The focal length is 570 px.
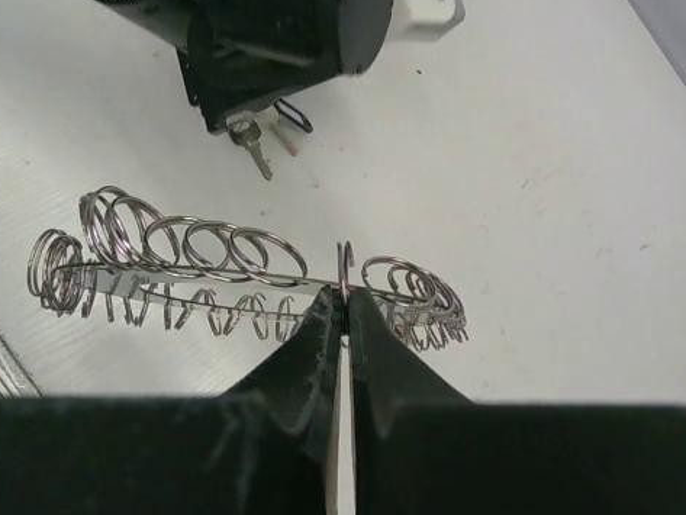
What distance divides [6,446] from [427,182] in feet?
1.51

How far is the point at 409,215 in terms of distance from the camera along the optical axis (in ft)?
1.53

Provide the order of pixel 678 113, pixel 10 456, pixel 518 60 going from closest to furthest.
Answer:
pixel 10 456 < pixel 518 60 < pixel 678 113

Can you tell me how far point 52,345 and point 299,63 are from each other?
0.861 ft

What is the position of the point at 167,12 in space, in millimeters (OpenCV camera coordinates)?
(-68, -94, 213)

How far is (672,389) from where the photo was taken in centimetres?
53.0

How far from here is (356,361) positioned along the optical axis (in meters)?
0.10

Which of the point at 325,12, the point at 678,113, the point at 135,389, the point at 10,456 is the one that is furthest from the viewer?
the point at 678,113

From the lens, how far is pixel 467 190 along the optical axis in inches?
19.37

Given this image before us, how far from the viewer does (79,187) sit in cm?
38.2

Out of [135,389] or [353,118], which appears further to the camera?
[353,118]

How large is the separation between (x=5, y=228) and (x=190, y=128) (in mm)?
140

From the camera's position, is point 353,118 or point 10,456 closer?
point 10,456

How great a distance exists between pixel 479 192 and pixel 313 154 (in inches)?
6.05

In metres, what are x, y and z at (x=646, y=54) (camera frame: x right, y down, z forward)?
(0.339, -0.227, 0.609)

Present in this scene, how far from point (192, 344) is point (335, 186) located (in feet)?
0.53

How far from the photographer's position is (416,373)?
89 mm

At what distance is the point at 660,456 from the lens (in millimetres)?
32

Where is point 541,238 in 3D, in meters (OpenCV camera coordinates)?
(0.182, -0.017, 0.511)

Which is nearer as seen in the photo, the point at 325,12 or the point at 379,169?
the point at 325,12

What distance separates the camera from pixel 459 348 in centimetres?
46.1

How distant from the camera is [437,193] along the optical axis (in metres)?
0.48

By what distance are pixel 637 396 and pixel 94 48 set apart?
1.774 ft
